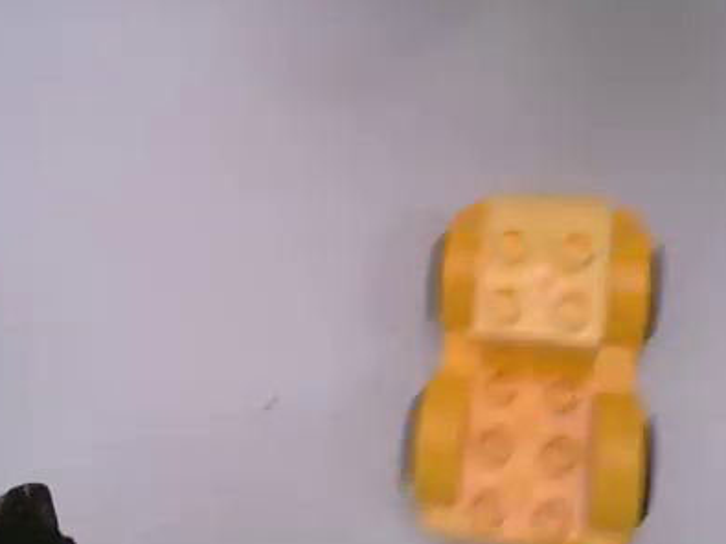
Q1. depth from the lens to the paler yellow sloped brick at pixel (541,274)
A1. ~18.3 centimeters

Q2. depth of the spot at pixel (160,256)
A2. ~25.8 centimeters

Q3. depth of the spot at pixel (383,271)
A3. ~23.6 centimeters

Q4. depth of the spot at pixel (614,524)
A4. ~16.8 centimeters

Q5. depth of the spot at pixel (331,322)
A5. ~23.3 centimeters

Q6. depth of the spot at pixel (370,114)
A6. ~26.0 centimeters

